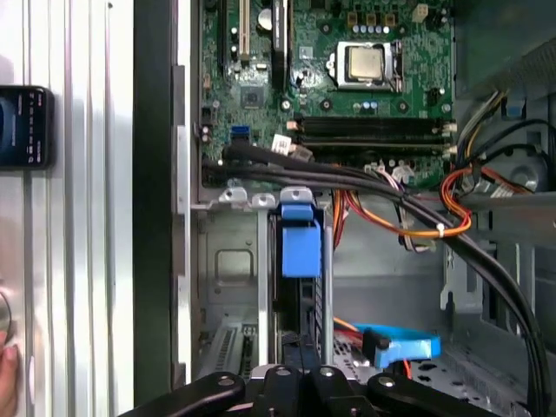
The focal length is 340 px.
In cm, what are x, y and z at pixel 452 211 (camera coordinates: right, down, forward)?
(14.6, -0.1, 28.7)

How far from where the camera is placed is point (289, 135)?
0.322 metres

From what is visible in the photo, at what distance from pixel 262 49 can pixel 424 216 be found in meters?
0.212

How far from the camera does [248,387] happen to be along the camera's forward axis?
0.109 meters

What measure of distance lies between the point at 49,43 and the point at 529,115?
0.488 metres

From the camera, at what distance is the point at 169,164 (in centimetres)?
16.8

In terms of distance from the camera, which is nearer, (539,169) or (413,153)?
(413,153)

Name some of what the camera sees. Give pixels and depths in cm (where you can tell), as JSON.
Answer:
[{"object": "blue data cable", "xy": [401, 349]}, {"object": "phone", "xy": [22, 126], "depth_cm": 32.0}]

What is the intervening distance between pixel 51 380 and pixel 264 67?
14.54 inches

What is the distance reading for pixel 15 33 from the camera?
1.096 ft

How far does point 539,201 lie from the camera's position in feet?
0.745

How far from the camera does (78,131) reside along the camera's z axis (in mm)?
336

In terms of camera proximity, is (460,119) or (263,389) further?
(460,119)

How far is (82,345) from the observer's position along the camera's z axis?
1.104 ft

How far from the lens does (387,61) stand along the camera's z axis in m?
0.326

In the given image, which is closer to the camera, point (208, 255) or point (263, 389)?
point (263, 389)

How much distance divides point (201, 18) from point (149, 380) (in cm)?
31.3

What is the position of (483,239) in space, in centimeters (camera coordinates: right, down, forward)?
(17.4, 2.3, 28.9)
